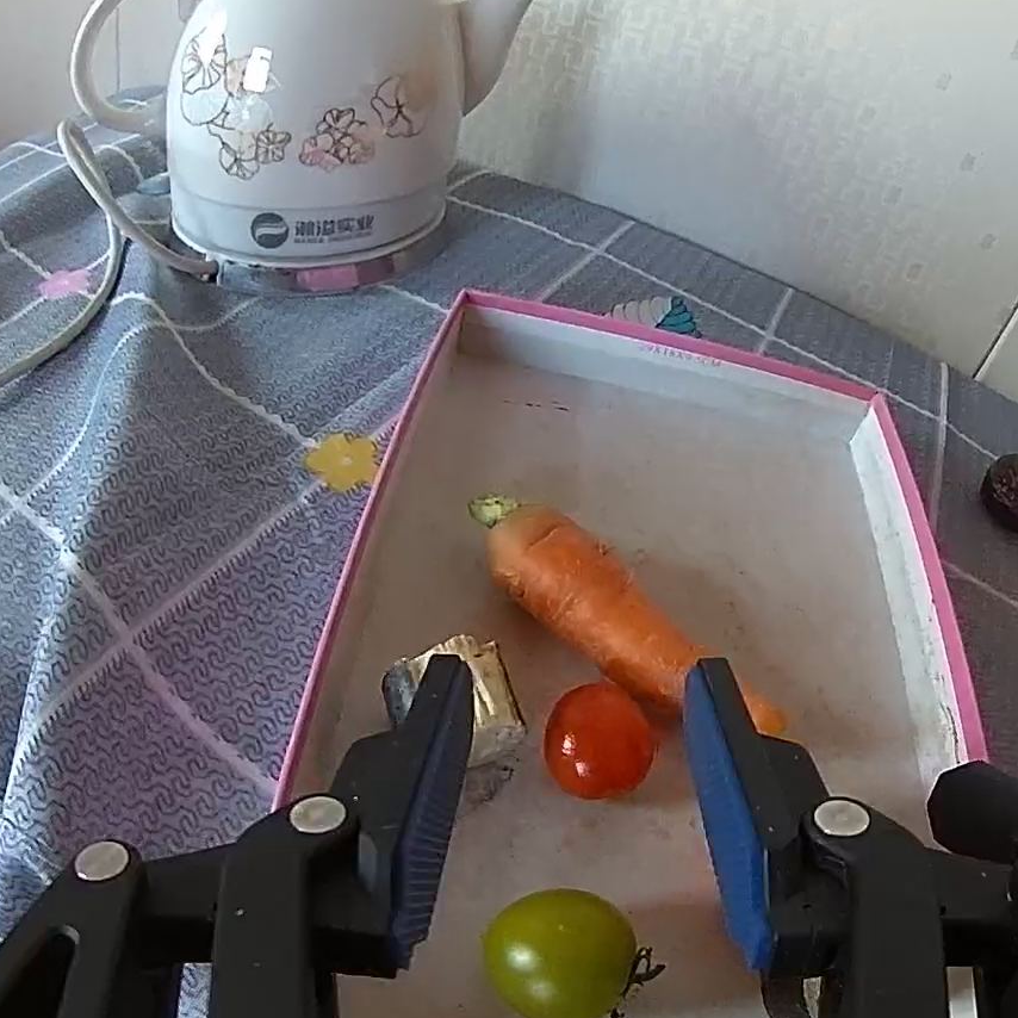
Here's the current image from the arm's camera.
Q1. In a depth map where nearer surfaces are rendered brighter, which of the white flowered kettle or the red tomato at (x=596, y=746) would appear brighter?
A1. the red tomato

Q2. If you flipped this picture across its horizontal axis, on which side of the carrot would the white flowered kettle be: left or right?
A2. left

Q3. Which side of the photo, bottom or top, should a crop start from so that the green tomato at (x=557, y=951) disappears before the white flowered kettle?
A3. bottom

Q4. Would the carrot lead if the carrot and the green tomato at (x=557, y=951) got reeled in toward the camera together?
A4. no

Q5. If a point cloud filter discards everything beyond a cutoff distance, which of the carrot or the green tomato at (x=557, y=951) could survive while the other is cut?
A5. the green tomato

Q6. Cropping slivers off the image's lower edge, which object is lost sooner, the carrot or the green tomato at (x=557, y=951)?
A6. the green tomato

